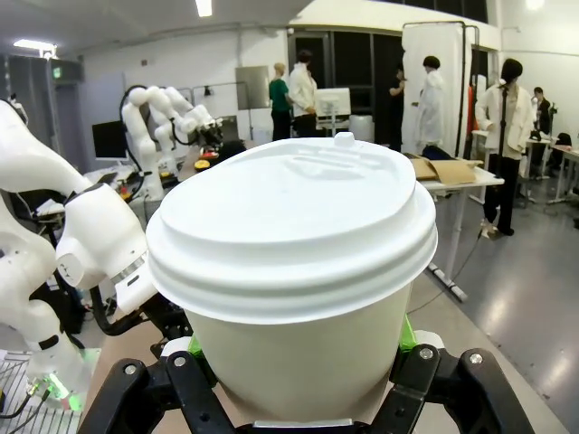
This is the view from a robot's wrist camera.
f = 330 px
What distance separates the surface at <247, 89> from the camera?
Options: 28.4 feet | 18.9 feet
18.9 feet
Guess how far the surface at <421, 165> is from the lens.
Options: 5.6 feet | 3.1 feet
5.6 feet
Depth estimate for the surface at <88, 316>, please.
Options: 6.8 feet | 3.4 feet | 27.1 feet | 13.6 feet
6.8 feet
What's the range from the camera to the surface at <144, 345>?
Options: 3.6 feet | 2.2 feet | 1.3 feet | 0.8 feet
2.2 feet
